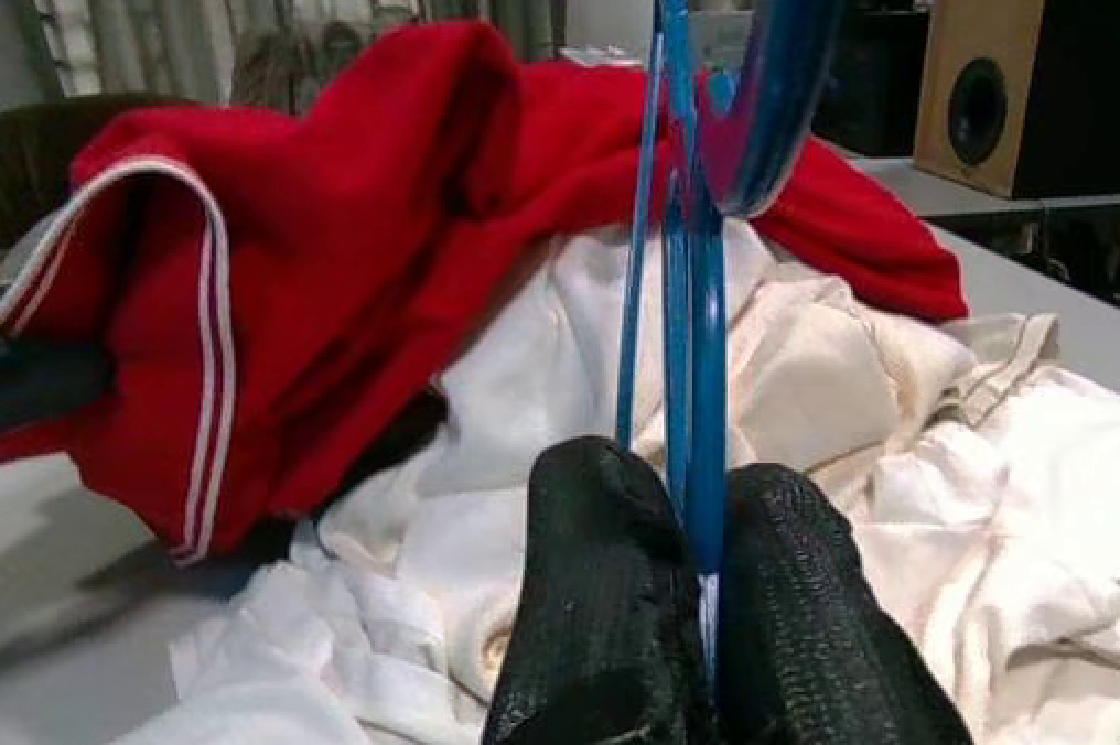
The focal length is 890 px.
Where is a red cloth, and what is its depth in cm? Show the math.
Pixel: (276, 274)
Endpoints: (126, 116), (398, 411)
Size in the image = sqrt((398 - 126)^2 + (411 - 116)^2) = 401 px
Actual size: about 11.6 cm
Distance = focal length * actual size / size in the image = 890 * 11.6 / 401 = 25.7 cm
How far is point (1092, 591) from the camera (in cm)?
27.9
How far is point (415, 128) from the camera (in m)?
0.26
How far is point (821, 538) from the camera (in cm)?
7.7
